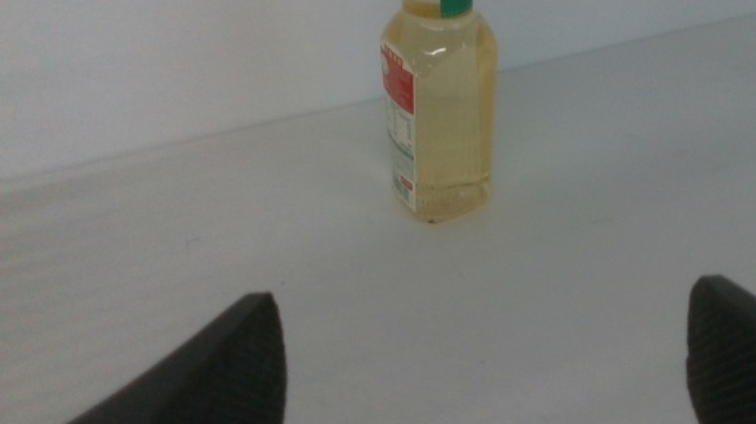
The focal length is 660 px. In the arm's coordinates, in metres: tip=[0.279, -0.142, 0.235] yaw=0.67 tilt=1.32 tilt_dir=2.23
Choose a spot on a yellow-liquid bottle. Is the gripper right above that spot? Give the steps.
Yellow-liquid bottle: at (438, 74)
Where the gripper would land: below the picture
Gap right in the picture ≈ -0.017 m
Gap up in the picture ≈ 0.266 m
Picture right, in the arm's axes = (cos(yaw), sin(yaw)) = (cos(0.67), sin(0.67)) = (0.784, 0.621)
Picture up, in the arm's axes = (-sin(yaw), cos(yaw)) = (-0.621, 0.784)
Move = gap right × picture right + gap up × picture up = -0.017 × (0.784, 0.621) + 0.266 × (-0.621, 0.784) = (-0.179, 0.198) m
Goal = tip + move = (0.279, -0.142) + (-0.179, 0.198) = (0.100, 0.056) m
Distance to move = √((-0.179)² + 0.198²) = 0.267 m
Lined up (within 0.02 m)? 0.267 ≥ 0.02, so no
